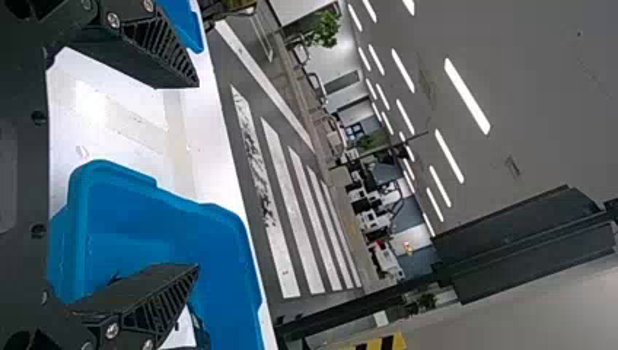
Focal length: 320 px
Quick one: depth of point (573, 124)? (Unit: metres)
2.70m
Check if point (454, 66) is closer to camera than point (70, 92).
No
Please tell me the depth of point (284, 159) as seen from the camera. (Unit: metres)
4.34m
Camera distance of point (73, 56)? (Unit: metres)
0.37m
